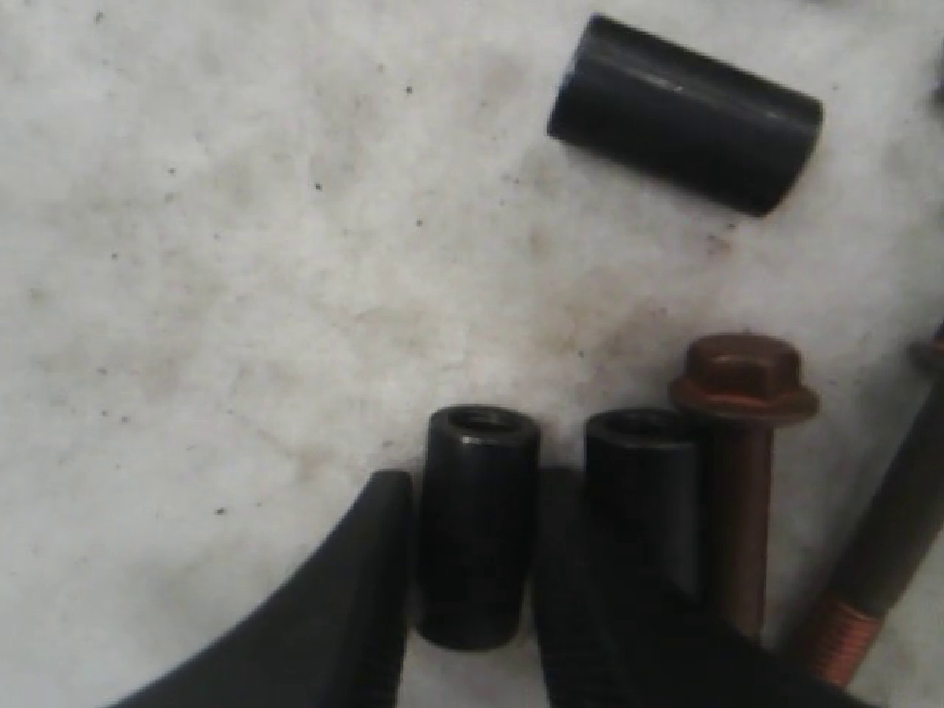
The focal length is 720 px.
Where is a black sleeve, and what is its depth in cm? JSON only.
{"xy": [475, 522], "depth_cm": 10.7}
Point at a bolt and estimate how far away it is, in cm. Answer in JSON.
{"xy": [741, 428], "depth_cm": 10.3}
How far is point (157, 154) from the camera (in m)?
0.12
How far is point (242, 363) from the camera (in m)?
0.12
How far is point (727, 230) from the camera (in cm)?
11.2
